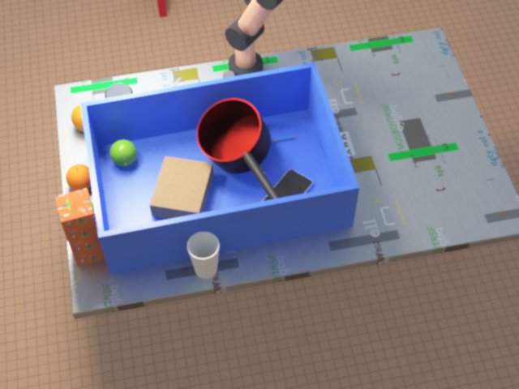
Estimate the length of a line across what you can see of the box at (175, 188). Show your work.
Actual size ≈ 13.1 cm
Edge pixels: (156, 185), (208, 194)
Size in pixels = √((208 − 156)² + (194 − 185)²) = 53 px
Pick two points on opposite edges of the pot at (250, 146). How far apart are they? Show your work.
Actual size ≈ 15.1 cm
Edge pixels: (226, 171), (268, 129)
Size in pixels = √((268 − 226)² + (171 − 129)²) = 59 px
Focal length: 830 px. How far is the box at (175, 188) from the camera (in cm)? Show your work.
Depth = focal length × actual size ÷ size in pixels = 830 × 13.1 ÷ 53 = 205.2 cm
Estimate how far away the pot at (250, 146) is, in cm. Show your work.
Depth = focal length × actual size ÷ size in pixels = 830 × 15.1 ÷ 59 = 212.4 cm
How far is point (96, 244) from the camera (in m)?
1.944
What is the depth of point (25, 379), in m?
2.484
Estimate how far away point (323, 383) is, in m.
2.471
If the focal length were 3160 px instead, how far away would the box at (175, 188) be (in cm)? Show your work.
Depth = focal length × actual size ÷ size in pixels = 3160 × 13.1 ÷ 53 = 781.1 cm
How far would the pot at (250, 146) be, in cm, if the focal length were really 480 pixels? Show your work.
Depth = focal length × actual size ÷ size in pixels = 480 × 15.1 ÷ 59 = 122.8 cm
